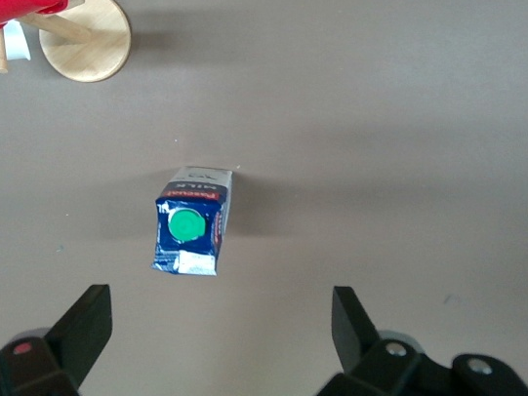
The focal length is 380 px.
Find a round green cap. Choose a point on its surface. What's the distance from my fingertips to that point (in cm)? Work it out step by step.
Where the fingertips would meet: at (221, 309), depth ≈ 16.4 cm
Round green cap: at (186, 224), depth ≈ 37.5 cm
Ahead = object depth - fingertip depth = 37.5 - 16.4 = 21.1 cm
Right of the fingertips ≈ -4.7 cm
Down from the fingertips ≈ -0.4 cm
Straight-line distance = sqrt(ahead^2 + right^2 + down^2) = sqrt(21.1^2 + (-4.7)^2 + (-0.4)^2) = 21.6 cm
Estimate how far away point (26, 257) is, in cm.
59.1
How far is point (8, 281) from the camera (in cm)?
59.8
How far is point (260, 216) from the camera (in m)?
0.582
